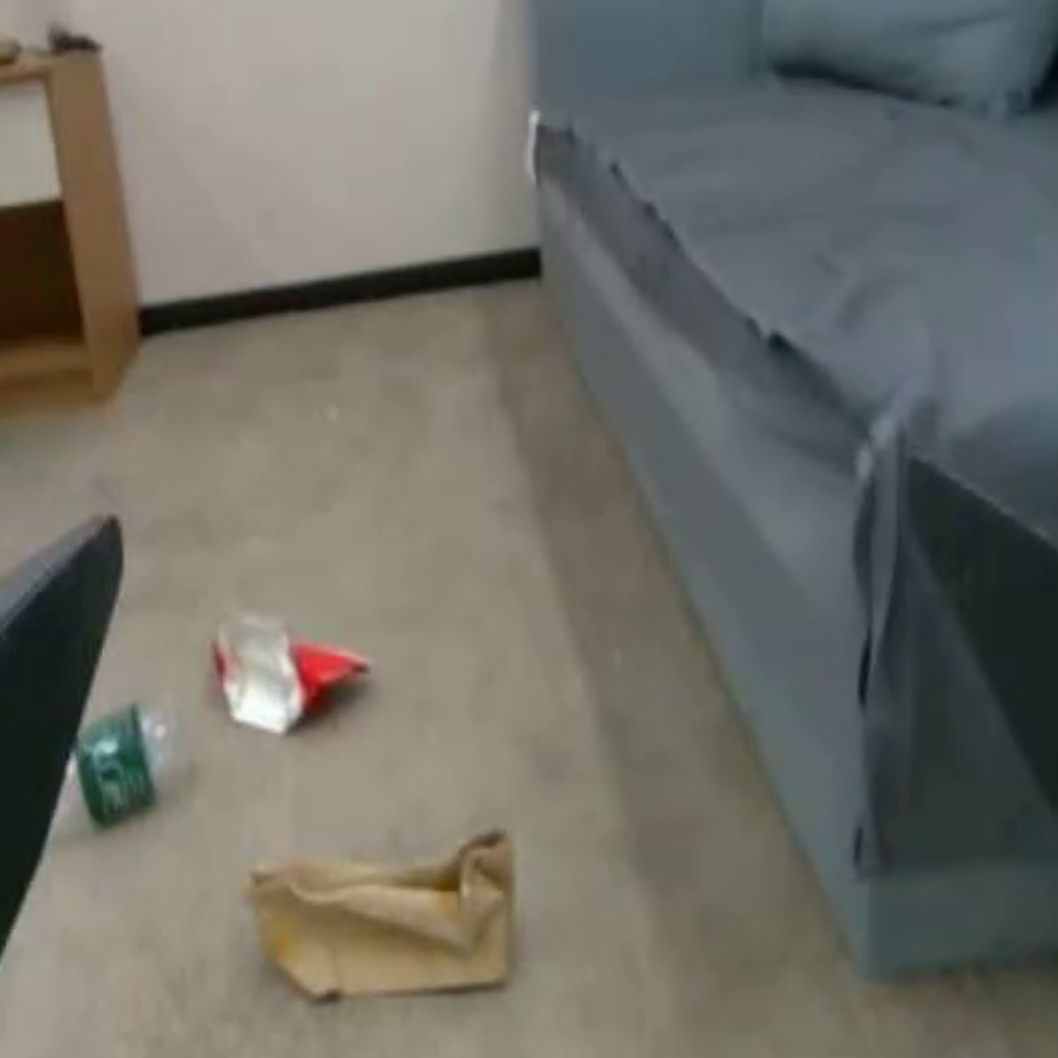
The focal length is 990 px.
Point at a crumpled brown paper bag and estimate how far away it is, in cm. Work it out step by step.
Position in the image: (388, 916)
Edge pixels: (259, 945), (515, 905)
Apparent size = sqrt((515 - 259)^2 + (945 - 905)^2) = 259 px
Real size: about 17.7 cm
Distance = focal length * real size / apparent size = 990 * 17.7 / 259 = 67.7 cm
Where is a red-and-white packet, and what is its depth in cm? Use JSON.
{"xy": [282, 669], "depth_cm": 91.6}
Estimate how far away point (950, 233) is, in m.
0.744
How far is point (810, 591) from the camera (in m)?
0.591
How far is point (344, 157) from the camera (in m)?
1.967
